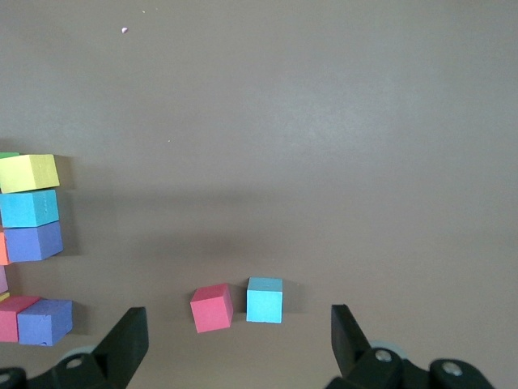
Which edge should a side-to-side scan start from, right or left, if the pink block at [211, 303] is meant to come ahead of the yellow block at [24, 173]? Answer: right
With a gradient filter shading the lower part of the frame, which of the yellow block at [24, 173] or the pink block at [211, 303] receives heavier shading? Answer: the pink block
If the camera image were flipped horizontally, on which side of the light blue block at [265, 291] would the yellow block at [24, 173] appear, right or left? Answer: right
